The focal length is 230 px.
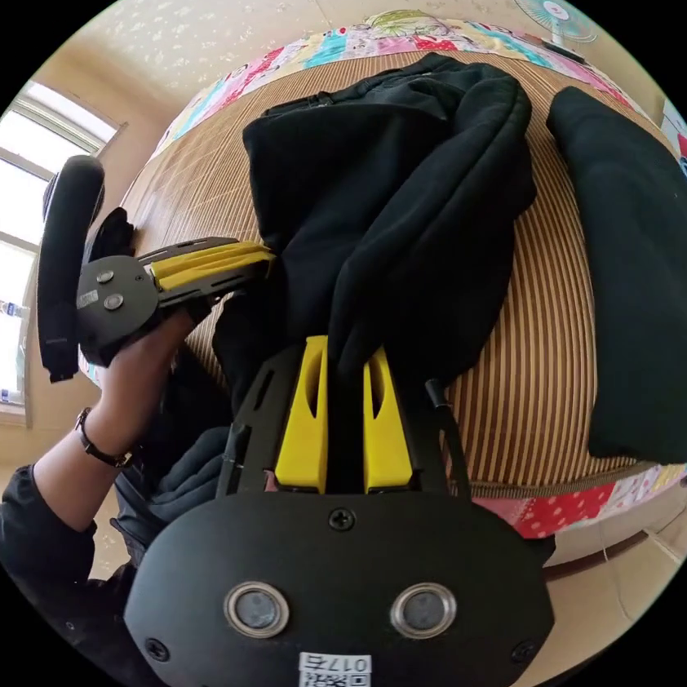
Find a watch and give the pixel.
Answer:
(103,456)

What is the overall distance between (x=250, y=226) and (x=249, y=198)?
0.184ft

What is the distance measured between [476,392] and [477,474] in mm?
63

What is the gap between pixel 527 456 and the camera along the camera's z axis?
0.127 m

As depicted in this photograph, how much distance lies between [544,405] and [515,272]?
108 millimetres

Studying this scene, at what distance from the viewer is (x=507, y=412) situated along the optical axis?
13.9 cm

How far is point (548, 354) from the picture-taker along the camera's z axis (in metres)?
0.135

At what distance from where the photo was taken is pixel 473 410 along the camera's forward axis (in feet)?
0.485

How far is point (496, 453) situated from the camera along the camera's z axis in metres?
0.136

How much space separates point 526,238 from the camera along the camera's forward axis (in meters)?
0.153

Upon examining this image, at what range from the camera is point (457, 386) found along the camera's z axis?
155mm

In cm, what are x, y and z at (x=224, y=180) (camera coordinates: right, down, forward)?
(-20.0, -27.4, 29.9)

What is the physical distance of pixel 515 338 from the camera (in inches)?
5.76

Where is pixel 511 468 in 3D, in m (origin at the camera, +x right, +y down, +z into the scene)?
(0.126, 0.094, 0.129)
